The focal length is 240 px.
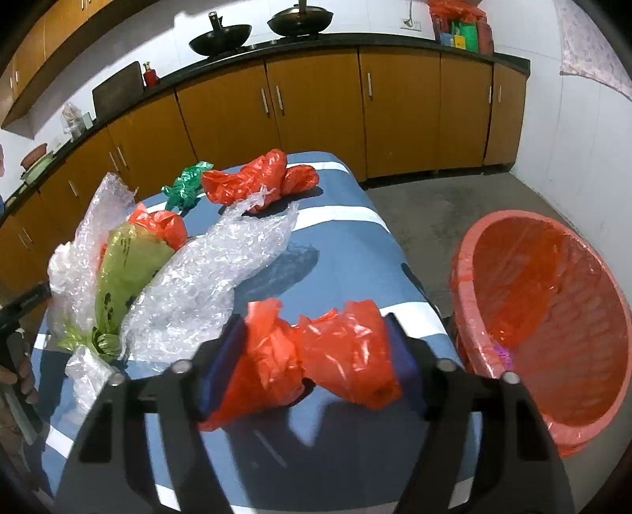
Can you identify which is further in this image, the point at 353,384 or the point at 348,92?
the point at 348,92

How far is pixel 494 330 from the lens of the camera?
1.070ft

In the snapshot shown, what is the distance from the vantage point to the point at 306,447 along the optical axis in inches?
4.26

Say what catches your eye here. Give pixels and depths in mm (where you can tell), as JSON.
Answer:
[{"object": "red bag", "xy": [316, 351], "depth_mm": 106}, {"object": "table", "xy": [348, 245], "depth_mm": 215}, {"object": "green bag", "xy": [185, 185], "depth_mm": 315}, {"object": "red basket", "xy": [553, 308]}, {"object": "green wrapper", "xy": [126, 260], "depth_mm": 152}]

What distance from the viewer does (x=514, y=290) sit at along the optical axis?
28.1 cm

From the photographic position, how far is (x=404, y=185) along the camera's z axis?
1.214 m

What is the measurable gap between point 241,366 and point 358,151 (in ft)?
3.681

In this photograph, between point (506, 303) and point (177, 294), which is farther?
point (506, 303)

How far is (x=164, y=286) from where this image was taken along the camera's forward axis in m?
0.149

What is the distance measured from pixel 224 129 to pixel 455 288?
39.98 inches

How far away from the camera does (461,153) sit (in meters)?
1.104

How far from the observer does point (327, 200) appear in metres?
0.270

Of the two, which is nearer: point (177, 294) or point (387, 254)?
point (177, 294)

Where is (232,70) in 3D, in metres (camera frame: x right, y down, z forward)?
(-0.322, -0.729, 0.694)

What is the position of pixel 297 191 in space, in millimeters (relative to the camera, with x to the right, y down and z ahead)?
(-20, -75, 271)

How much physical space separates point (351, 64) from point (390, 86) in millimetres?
204

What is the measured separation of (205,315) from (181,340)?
0.026m

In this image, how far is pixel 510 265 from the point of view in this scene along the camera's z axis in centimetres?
26.5
